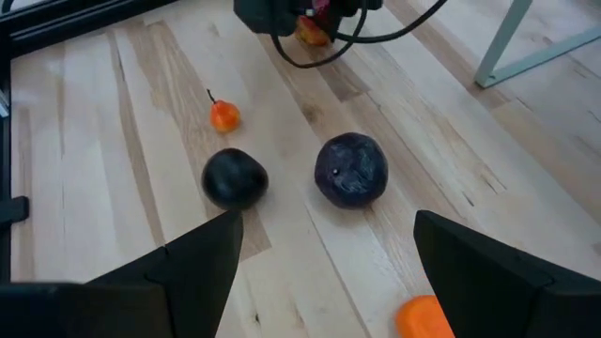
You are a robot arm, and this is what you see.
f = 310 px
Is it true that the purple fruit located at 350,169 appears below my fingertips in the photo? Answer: No
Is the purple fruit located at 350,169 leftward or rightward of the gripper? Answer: Right
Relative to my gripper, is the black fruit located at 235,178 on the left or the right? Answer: Left
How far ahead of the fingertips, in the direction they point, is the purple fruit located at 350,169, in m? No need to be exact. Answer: 0.13 metres
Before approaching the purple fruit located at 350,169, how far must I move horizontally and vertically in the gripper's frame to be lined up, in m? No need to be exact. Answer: 0.03 metres to the right, 0.03 metres down
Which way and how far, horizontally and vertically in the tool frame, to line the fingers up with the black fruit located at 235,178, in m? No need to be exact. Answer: 0.07 metres to the left, 0.04 metres down
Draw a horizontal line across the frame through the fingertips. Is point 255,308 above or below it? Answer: Below
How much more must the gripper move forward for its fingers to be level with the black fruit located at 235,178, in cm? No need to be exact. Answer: 14 centimetres
